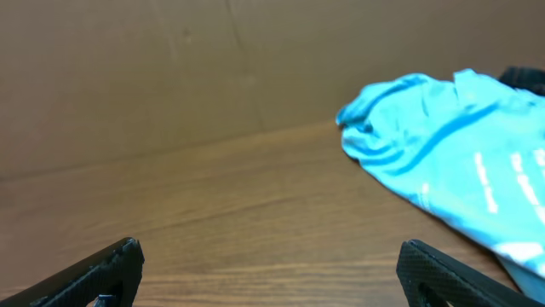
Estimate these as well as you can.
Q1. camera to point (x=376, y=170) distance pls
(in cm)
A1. 39.8 centimeters

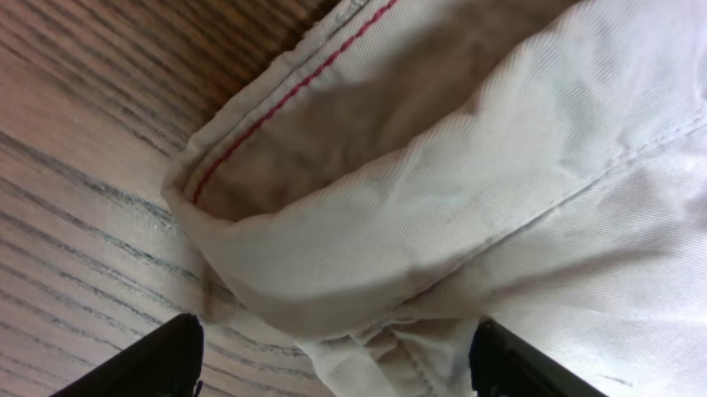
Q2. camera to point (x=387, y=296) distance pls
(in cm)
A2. 9.6 centimeters

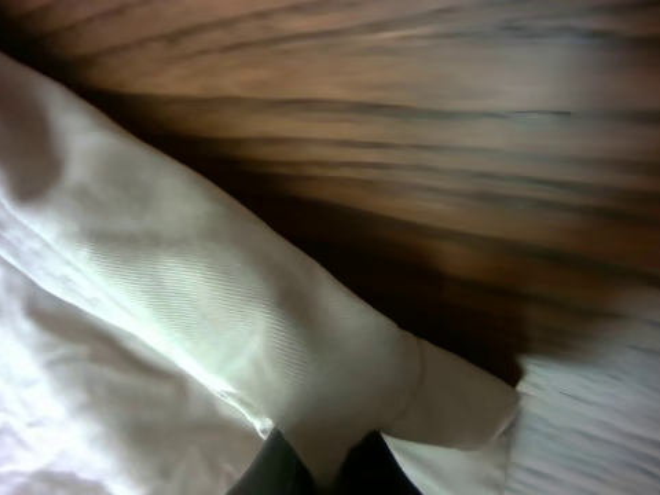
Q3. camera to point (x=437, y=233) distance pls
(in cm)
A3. 9.0 centimeters

